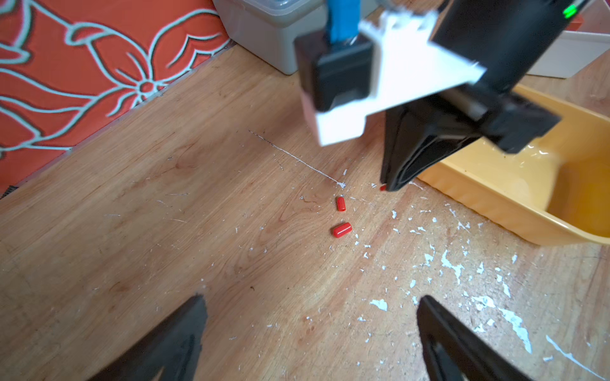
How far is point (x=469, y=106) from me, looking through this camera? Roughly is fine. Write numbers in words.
Eleven centimetres
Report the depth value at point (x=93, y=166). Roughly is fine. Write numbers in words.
Thirty-three centimetres
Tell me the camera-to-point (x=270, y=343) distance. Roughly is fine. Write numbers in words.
Twenty-two centimetres
